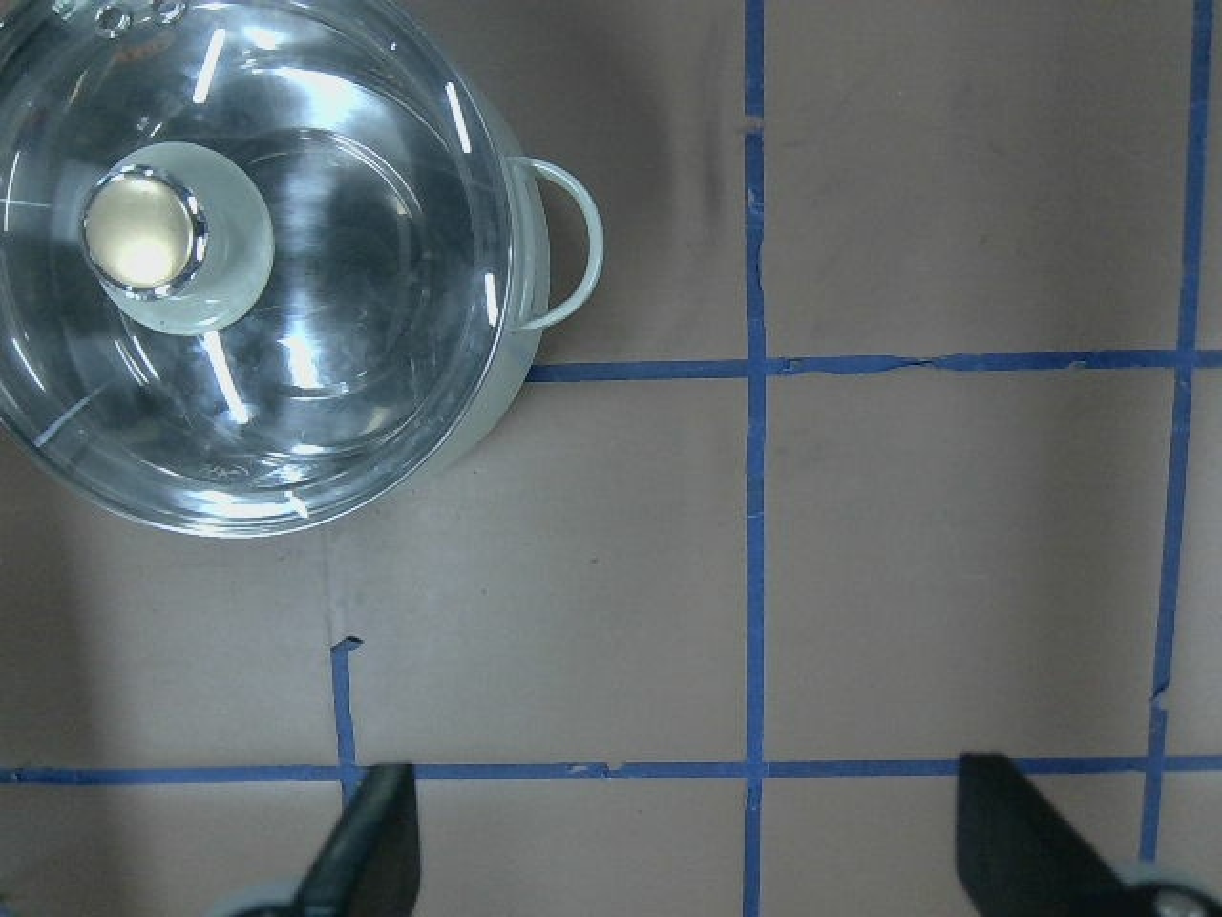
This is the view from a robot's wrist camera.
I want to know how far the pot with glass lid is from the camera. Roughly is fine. Around 33 centimeters
